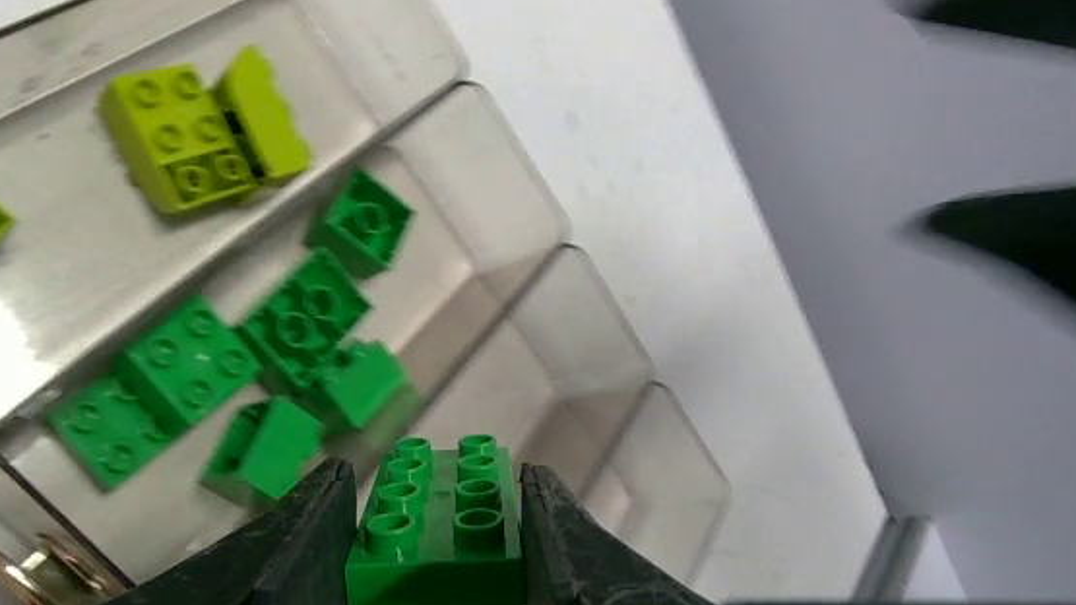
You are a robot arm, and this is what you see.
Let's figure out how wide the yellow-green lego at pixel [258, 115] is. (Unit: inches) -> 1
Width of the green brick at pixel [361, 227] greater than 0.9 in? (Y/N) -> Y
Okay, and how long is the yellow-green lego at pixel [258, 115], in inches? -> 2
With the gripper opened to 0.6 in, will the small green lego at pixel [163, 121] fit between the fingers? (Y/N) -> N
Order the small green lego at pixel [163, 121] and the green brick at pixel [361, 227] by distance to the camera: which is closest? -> small green lego
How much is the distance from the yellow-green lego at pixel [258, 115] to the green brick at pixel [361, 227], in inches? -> 2
